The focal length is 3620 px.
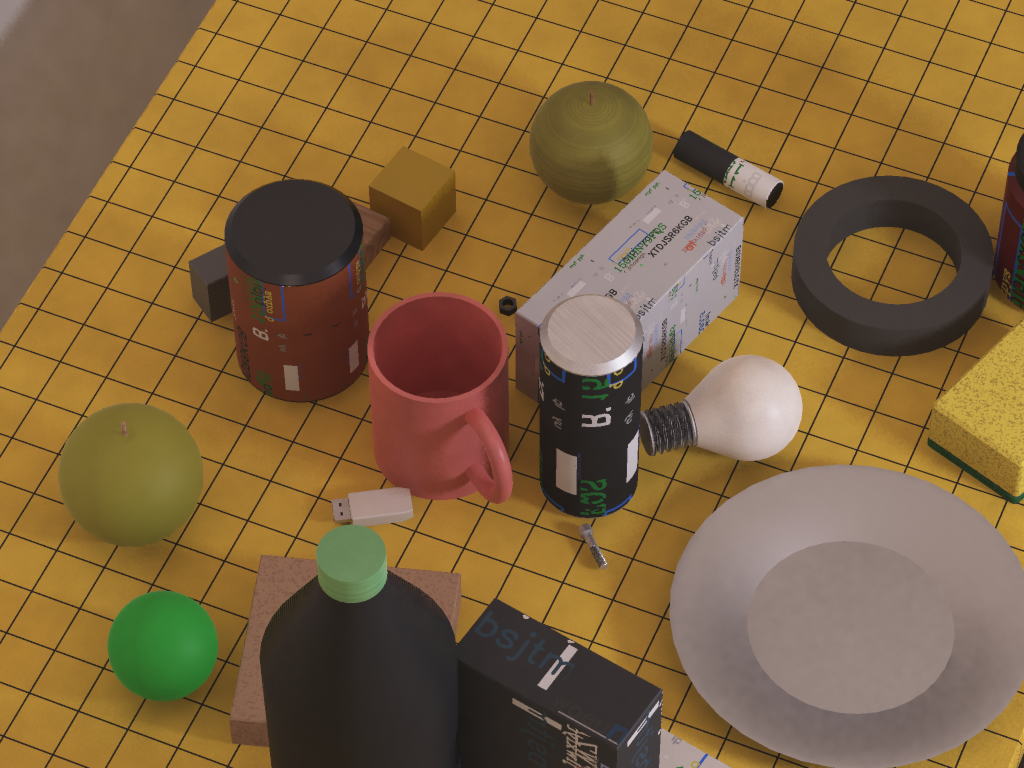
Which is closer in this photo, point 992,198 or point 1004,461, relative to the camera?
point 1004,461

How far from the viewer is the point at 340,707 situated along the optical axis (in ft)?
5.181

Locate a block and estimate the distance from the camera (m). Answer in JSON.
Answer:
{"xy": [211, 283], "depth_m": 1.998}

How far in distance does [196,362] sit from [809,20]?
437mm

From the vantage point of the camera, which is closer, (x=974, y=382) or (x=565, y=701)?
(x=565, y=701)

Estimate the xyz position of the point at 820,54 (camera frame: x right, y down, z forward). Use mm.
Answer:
(183, -195, 2145)

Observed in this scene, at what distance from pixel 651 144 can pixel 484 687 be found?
0.492m

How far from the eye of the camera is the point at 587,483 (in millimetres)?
1910

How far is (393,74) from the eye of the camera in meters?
2.137

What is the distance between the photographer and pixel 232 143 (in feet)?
6.904

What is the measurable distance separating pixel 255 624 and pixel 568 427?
0.191 meters

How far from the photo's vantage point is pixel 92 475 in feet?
6.175

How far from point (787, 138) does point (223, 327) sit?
350 millimetres

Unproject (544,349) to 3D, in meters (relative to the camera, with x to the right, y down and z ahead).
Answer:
(0.017, -0.018, 1.845)

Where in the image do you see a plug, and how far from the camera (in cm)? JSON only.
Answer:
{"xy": [374, 507], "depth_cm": 193.5}

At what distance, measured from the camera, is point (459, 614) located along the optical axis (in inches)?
74.94

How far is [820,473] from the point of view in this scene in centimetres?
193.8

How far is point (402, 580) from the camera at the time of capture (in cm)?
159.6

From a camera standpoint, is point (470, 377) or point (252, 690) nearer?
point (252, 690)
